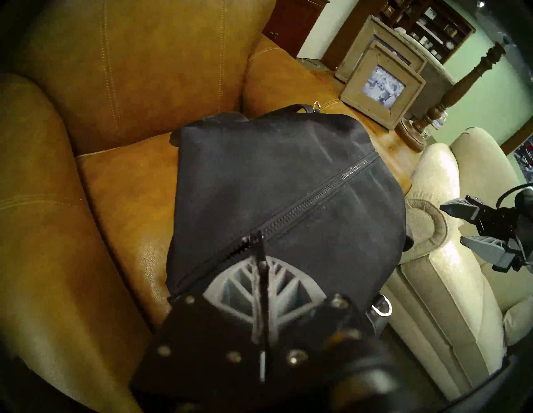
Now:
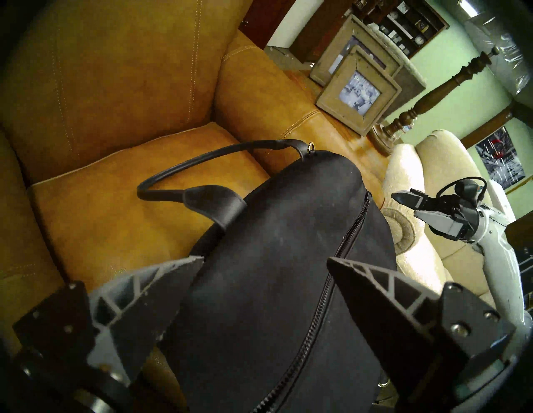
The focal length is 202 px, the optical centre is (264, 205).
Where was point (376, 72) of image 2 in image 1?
[398, 66]
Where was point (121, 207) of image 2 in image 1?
[156, 173]
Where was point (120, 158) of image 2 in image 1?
[159, 139]
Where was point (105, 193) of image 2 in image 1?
[143, 162]
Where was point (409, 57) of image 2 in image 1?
[440, 60]
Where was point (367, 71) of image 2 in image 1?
[389, 65]
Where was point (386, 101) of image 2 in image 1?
[412, 94]
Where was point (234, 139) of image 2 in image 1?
hidden
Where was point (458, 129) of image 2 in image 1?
[496, 135]
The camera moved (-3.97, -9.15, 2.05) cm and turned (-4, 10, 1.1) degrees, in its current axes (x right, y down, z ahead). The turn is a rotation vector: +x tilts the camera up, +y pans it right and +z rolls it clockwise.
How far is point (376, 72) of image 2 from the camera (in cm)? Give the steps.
Match in image 1: (398, 66)
Lens distortion: too large to triangulate
Estimated depth ≈ 68.8 cm
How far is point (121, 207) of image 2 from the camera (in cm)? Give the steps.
Match in image 1: (156, 173)
Lens distortion: too large to triangulate
Estimated depth ≈ 33.7 cm
